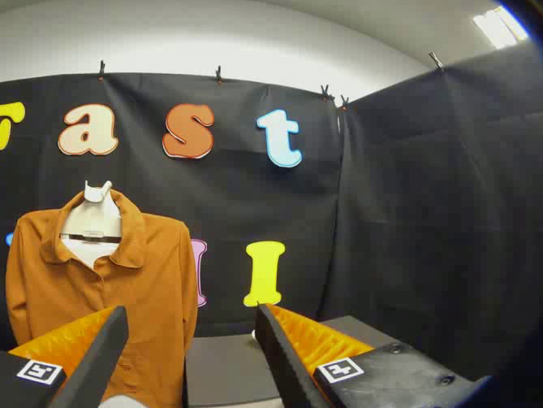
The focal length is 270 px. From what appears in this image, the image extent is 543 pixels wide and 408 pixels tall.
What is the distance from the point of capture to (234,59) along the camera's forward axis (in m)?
1.06

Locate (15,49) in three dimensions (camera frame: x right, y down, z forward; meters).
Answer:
(-1.170, -0.921, 0.608)

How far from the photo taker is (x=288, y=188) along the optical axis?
1083 mm

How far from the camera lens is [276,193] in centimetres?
106.0

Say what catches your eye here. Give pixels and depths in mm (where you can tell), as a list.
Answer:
- grey box [228,399]
- white mannequin torso [94,219]: 461 mm
- orange-brown collared shirt [123,284]: 454 mm

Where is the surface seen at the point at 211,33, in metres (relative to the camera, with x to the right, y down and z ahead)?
(-0.225, -0.965, 1.039)

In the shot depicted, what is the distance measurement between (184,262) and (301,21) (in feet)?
5.58

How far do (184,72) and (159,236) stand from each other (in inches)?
33.71

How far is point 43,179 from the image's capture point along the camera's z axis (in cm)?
67.8

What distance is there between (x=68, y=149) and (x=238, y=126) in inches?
25.95

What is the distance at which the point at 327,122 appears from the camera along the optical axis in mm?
1180

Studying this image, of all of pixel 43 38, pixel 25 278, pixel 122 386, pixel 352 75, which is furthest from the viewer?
pixel 352 75

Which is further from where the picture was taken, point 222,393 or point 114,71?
point 114,71

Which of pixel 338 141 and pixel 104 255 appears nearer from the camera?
pixel 104 255

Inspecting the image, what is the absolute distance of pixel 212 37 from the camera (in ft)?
3.40

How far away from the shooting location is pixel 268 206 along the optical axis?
3.429ft

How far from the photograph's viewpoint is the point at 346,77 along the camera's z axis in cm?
133.4

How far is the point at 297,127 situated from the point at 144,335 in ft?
3.37
